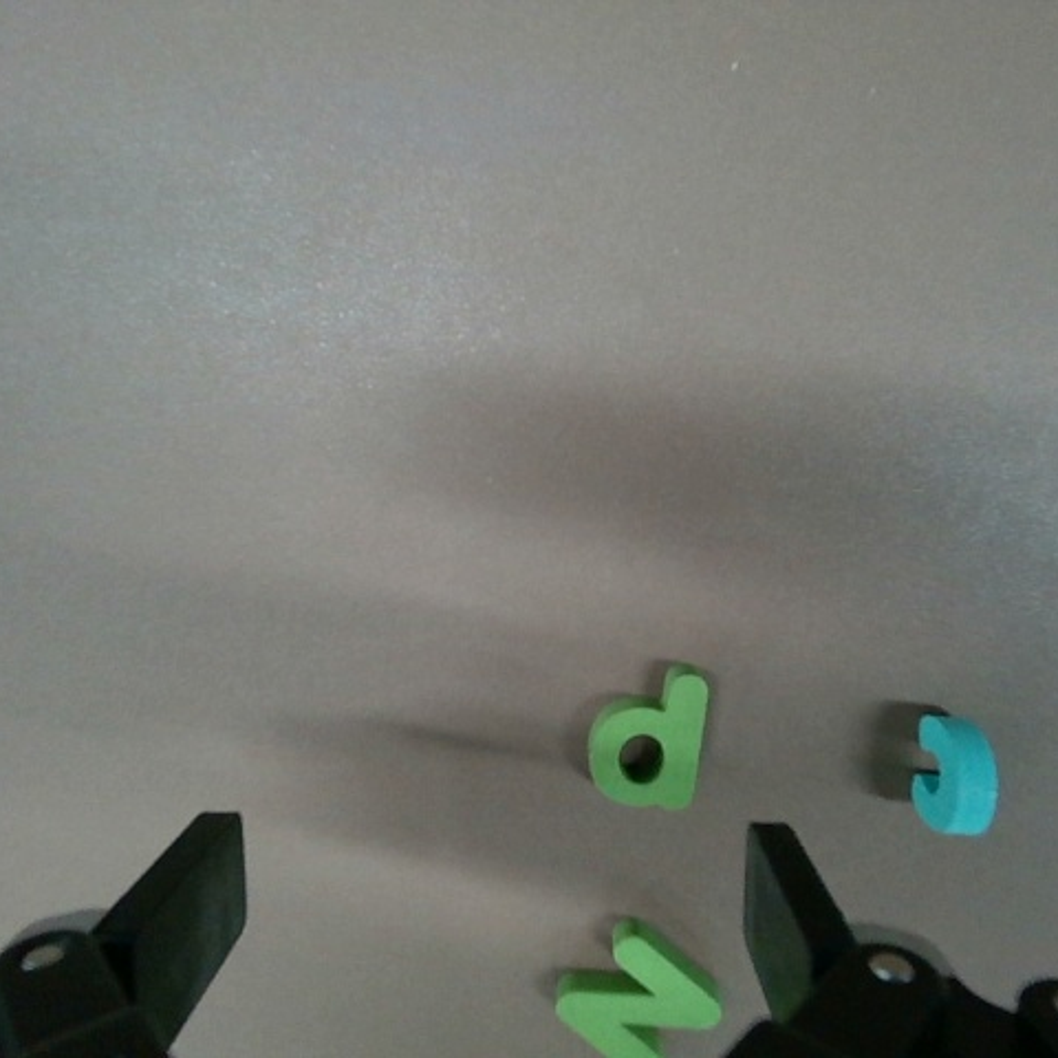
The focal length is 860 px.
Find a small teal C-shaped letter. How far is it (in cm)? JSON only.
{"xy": [955, 799], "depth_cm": 18.1}
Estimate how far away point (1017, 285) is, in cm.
18.1
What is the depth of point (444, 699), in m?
0.202
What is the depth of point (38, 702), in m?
0.204
